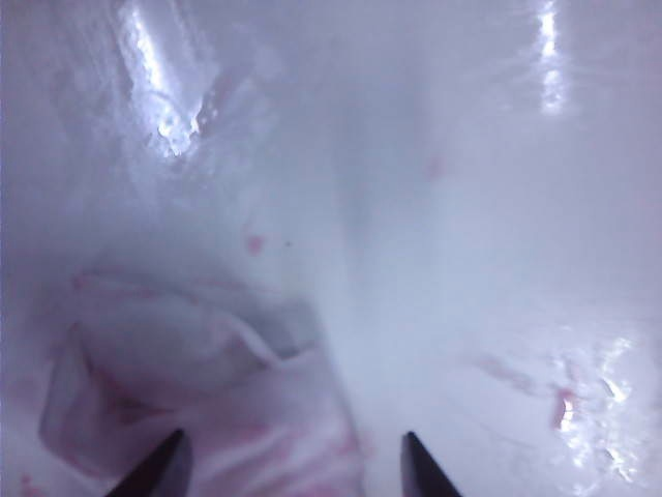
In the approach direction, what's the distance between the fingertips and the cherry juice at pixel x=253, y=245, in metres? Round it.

The axial distance from the jaws to the cherry juice at pixel x=253, y=245 is 0.06 m.

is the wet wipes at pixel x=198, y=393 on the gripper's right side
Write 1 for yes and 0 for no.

0

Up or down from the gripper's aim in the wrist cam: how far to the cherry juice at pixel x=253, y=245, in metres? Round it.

In end-effector coordinates, the vertical delta from the gripper's pointing axis to the cherry juice at pixel x=253, y=245 is 0.01 m up.

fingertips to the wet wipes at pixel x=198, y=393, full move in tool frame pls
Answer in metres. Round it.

The TCP reaches the wet wipes at pixel x=198, y=393 after a tool-frame translation of 0.03 m left, 0.03 m down and 0.04 m forward.

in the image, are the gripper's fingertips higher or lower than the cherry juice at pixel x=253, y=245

In the image, the gripper's fingertips appear lower than the cherry juice at pixel x=253, y=245.

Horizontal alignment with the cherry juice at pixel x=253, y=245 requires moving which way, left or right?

The side of the gripper that the cherry juice at pixel x=253, y=245 is on is the left.

